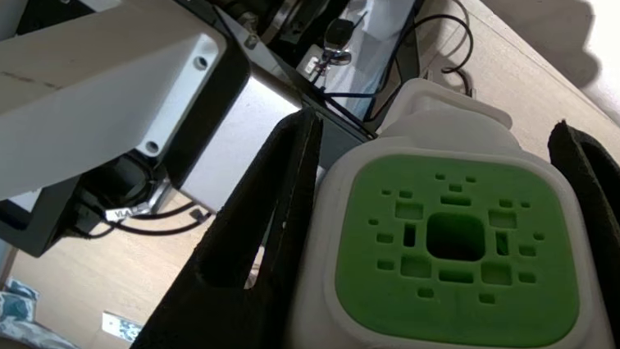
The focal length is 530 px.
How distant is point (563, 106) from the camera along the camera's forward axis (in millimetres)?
872

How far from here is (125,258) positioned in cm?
161.1

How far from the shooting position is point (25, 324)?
188.1 cm

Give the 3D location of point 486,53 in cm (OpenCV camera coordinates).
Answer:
(30.0, -20.5, 87.1)

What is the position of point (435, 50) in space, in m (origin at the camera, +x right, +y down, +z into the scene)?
(0.219, -0.215, 0.902)

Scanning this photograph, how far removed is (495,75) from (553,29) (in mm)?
684

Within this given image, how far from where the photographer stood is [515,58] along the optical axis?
855 mm

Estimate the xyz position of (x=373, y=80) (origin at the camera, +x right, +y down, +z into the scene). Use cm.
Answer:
(9.6, -14.1, 79.1)

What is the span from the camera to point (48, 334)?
1.875 m

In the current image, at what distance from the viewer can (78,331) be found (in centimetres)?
182.9

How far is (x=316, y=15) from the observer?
2.554ft

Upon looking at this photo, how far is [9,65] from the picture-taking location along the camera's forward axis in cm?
26.3

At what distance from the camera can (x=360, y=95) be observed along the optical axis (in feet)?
2.628
